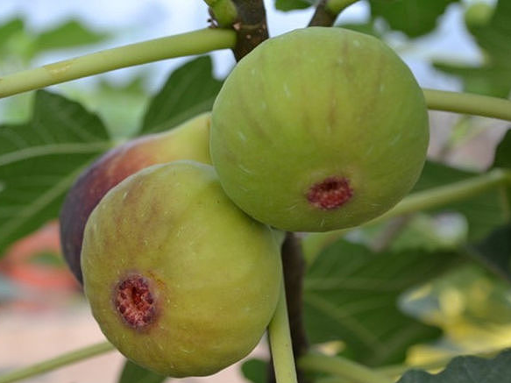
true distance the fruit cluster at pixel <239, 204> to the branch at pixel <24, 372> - 11.4 cm.
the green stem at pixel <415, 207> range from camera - 37.4 cm.
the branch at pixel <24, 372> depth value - 36.4 cm.
